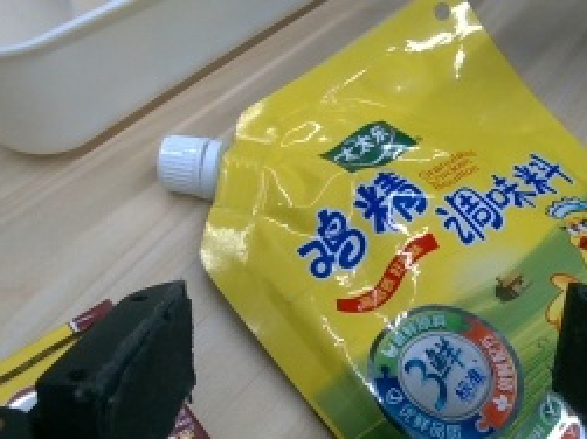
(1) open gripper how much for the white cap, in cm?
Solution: 2.2
